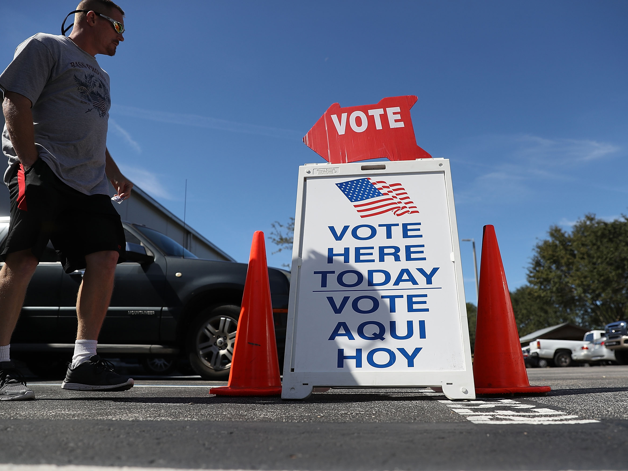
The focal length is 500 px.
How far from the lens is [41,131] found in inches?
107

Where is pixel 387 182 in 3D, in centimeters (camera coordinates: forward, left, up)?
(311, -46, 33)

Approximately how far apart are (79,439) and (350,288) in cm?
176

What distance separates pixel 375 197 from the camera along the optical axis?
3.08 metres

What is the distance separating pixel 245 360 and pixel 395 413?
4.53 feet

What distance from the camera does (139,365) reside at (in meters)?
10.2

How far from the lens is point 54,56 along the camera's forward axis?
271 cm

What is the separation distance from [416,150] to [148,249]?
336 centimetres

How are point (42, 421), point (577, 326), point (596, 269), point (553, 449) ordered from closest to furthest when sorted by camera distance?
point (553, 449) → point (42, 421) → point (596, 269) → point (577, 326)

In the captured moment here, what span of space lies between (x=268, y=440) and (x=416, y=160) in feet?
7.23

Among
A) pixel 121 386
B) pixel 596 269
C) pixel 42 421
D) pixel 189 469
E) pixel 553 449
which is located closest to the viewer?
pixel 189 469

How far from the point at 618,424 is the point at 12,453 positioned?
1737mm

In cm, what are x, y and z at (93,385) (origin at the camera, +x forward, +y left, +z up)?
(262, 116, -79)

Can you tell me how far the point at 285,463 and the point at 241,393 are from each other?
186cm

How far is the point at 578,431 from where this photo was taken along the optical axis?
4.85 feet

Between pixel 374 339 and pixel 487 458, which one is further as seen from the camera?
pixel 374 339

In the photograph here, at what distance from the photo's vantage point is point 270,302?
3.35 m

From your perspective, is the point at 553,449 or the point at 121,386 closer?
the point at 553,449

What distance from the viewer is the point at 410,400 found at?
2604mm

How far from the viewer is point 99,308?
283 centimetres

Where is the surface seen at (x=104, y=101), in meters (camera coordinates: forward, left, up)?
(3.02, 1.28, 0.82)

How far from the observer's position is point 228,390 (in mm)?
2921
